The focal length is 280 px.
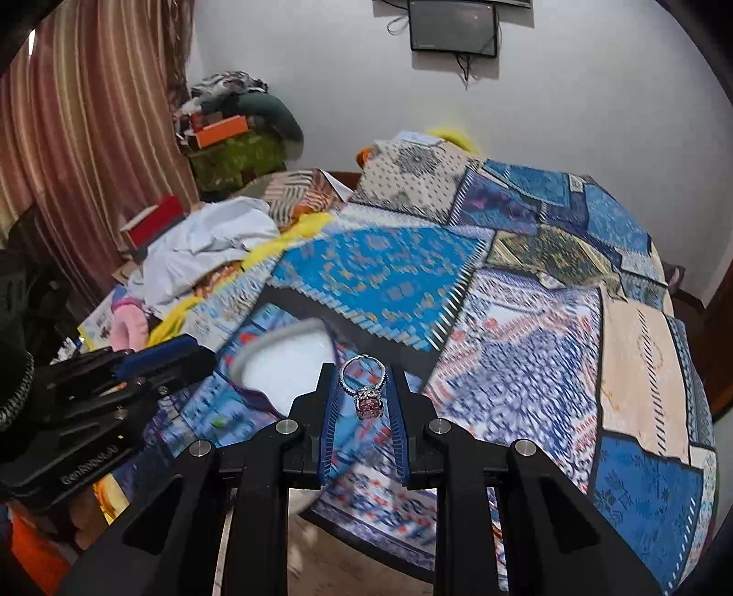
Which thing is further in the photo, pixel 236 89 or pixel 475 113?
pixel 236 89

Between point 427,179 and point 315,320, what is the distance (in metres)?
0.449

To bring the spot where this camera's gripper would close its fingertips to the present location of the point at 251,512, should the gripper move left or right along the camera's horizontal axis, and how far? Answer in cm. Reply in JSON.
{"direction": "left", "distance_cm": 2.5}

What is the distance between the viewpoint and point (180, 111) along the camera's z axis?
125.8 centimetres

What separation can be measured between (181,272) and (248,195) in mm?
544

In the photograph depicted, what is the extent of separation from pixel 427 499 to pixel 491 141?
1484 mm

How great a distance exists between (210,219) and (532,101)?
1443 mm

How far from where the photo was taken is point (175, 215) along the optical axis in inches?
38.39

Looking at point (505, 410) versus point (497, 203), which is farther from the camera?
point (497, 203)

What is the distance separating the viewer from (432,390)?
0.752 ft

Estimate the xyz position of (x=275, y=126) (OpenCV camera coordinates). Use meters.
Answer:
(-0.474, -1.020, 1.355)

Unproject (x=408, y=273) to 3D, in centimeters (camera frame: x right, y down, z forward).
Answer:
(6.2, -3.6, 33.9)

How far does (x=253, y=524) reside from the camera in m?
0.045

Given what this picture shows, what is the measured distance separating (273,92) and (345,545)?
77.03 inches

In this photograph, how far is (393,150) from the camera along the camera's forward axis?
589 mm

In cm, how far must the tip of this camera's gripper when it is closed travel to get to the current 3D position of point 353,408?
10.9

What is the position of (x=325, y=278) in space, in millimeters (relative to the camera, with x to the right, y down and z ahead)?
(-36, -29, 323)

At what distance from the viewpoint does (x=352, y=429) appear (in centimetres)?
21.1

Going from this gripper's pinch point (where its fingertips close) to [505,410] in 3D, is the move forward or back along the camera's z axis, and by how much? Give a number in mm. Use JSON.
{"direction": "forward", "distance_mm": 40}

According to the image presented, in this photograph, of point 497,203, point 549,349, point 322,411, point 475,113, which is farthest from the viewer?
point 475,113

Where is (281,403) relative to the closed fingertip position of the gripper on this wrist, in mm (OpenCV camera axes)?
(-60, 41, 76)

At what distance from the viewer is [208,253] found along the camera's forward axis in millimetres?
653

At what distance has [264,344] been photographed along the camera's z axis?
0.256 metres

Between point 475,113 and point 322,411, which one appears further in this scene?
point 475,113

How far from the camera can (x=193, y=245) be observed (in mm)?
662

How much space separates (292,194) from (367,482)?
1022mm

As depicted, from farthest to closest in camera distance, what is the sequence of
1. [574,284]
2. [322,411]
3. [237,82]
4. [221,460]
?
[237,82] → [574,284] → [322,411] → [221,460]
